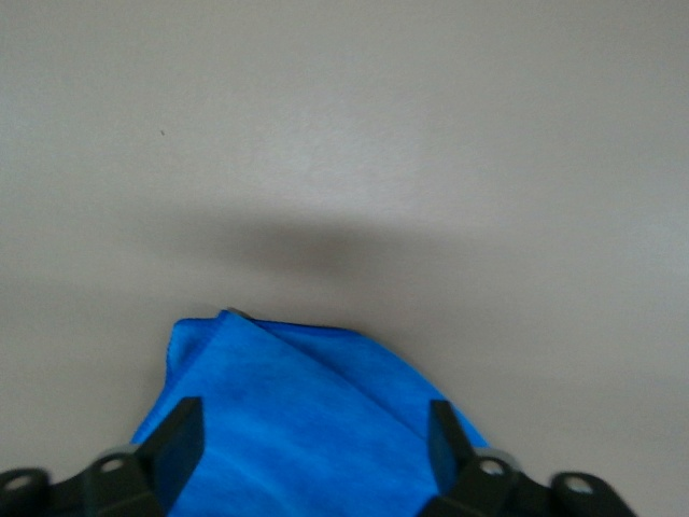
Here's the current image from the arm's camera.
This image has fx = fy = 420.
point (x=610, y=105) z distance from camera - 267 millimeters
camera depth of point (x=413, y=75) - 261 millimeters
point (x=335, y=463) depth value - 283 millimeters
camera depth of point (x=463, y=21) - 258 millimeters
